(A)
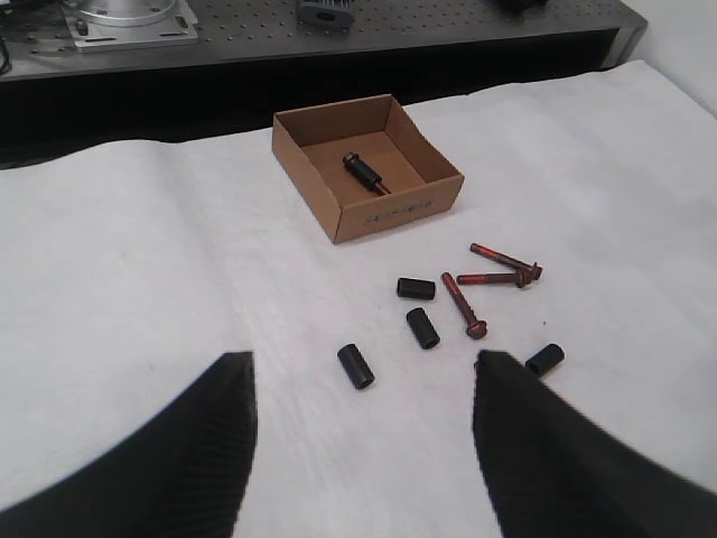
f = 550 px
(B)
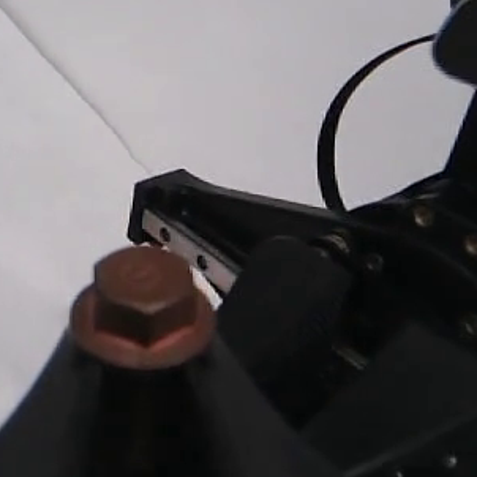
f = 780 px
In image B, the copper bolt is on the left.
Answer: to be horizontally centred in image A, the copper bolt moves left.
